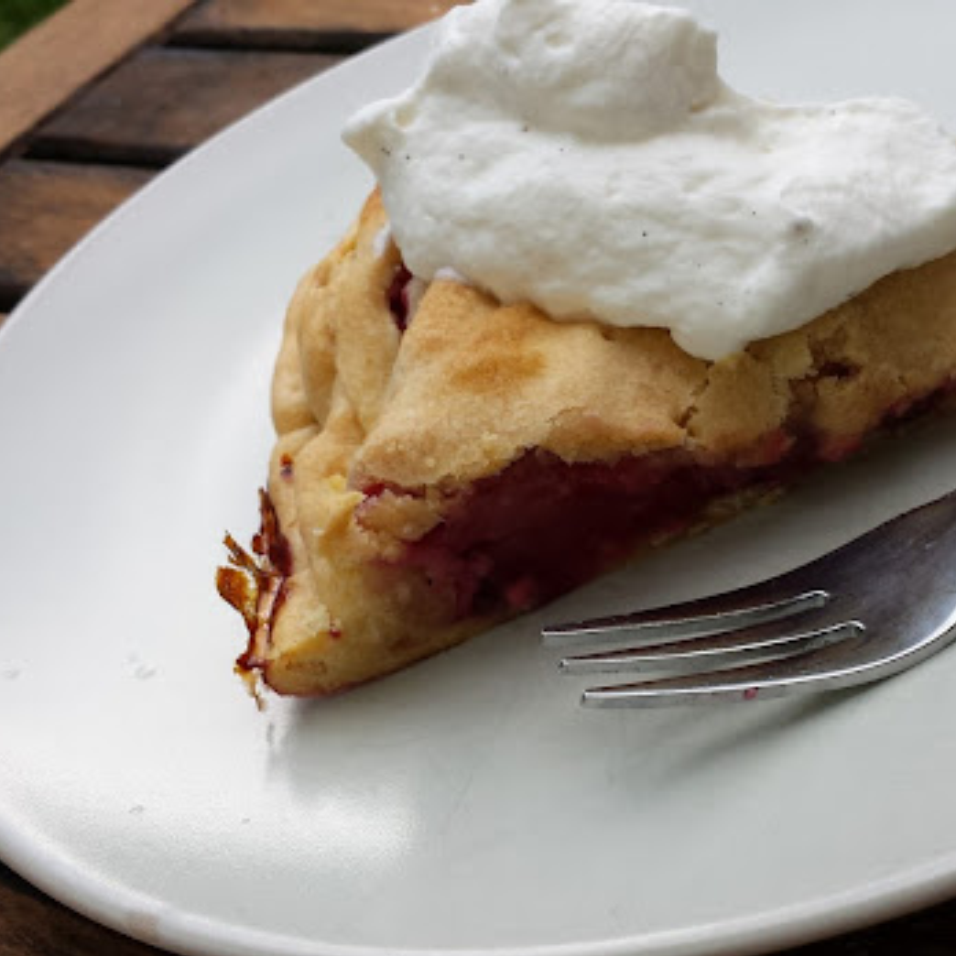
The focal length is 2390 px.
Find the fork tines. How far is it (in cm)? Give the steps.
Location: (707, 644)
Endpoints: (561, 663), (863, 630)
Size in the image = √((863 - 561)² + (663 - 630)²) = 304 px
Physical size ≈ 3.6 cm
Distance = focal length × physical size / size in the image = 2390 × 3.6 / 304 = 28.3 cm
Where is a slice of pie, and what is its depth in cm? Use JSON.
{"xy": [624, 416], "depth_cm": 29.8}
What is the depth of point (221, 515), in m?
0.334
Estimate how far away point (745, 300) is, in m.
0.295
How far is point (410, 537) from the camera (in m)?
0.305
